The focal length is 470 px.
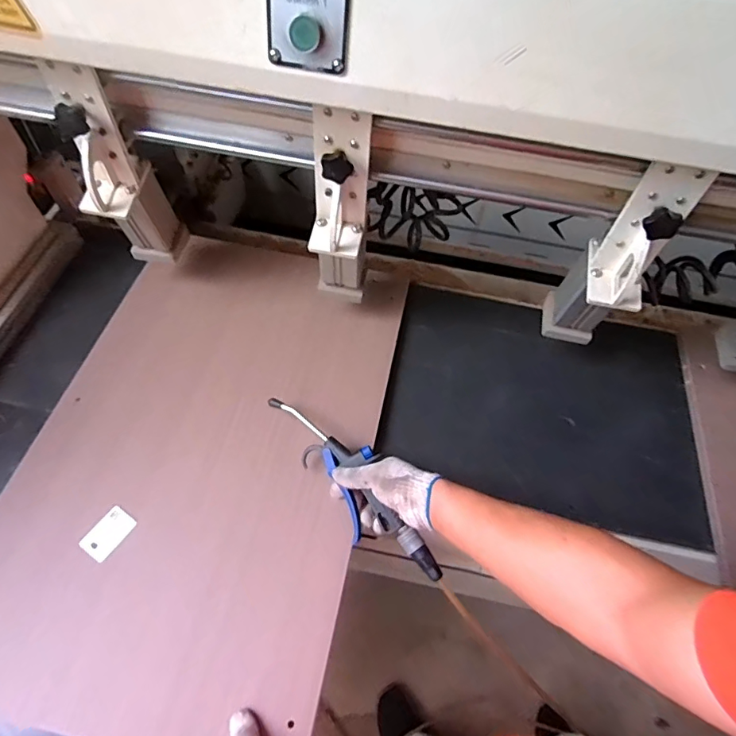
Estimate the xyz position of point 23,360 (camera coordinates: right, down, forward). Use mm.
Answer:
(-582, -13, 797)

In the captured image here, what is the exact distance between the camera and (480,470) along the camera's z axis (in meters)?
0.731

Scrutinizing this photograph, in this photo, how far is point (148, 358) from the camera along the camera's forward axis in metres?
0.752

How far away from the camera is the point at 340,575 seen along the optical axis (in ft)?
2.032

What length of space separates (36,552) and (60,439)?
0.157 metres

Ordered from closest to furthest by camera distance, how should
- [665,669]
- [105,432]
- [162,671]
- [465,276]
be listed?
[665,669] → [162,671] → [105,432] → [465,276]

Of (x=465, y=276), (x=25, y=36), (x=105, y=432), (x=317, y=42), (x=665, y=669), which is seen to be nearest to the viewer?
(x=665, y=669)

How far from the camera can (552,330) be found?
2.437 ft

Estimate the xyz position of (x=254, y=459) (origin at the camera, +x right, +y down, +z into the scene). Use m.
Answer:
(-0.165, 0.132, 0.686)

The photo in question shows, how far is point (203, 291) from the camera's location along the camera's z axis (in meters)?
0.831

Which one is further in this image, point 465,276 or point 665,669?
point 465,276

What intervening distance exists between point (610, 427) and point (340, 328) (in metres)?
0.475

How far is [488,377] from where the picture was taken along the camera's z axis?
31.50 inches

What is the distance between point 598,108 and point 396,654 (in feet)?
4.558

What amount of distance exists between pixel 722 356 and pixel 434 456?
0.498m

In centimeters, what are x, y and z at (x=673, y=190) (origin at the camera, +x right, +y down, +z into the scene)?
(32.8, -19.1, 50.6)

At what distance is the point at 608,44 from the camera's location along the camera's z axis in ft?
1.314

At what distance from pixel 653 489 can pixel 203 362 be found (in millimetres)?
740

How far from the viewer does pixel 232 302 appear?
82.8 centimetres

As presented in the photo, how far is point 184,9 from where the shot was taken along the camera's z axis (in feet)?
1.415

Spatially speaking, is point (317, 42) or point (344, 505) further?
point (344, 505)

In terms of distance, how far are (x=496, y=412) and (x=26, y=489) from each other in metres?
0.699

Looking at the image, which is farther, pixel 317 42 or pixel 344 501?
pixel 344 501
